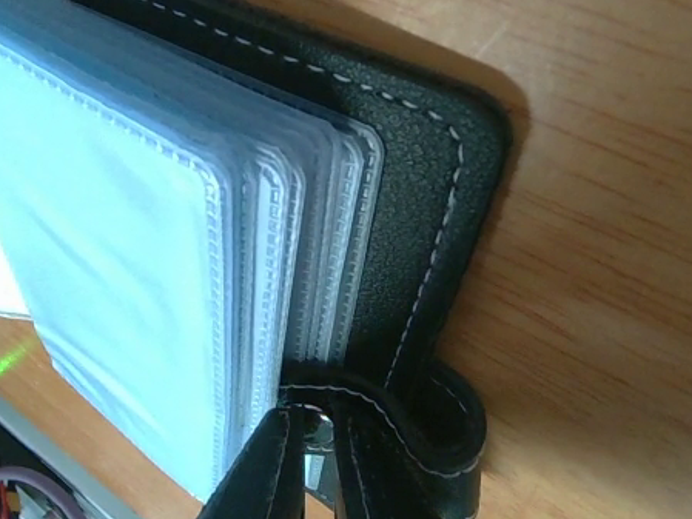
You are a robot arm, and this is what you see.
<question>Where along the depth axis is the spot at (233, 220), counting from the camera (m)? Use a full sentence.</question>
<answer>Measured from the camera, the spot at (233, 220) is 0.06 m away.</answer>
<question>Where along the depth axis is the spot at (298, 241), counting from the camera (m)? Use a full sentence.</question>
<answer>Measured from the camera, the spot at (298, 241) is 0.07 m away.</answer>
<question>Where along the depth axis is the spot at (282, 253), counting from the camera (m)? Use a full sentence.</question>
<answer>Measured from the camera, the spot at (282, 253) is 0.07 m away.</answer>
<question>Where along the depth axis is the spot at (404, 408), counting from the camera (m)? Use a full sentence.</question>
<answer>Measured from the camera, the spot at (404, 408) is 0.09 m away.</answer>
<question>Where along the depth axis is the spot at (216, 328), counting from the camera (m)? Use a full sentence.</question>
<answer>Measured from the camera, the spot at (216, 328) is 0.08 m away.</answer>
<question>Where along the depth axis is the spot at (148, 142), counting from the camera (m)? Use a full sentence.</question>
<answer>Measured from the camera, the spot at (148, 142) is 0.06 m away.</answer>
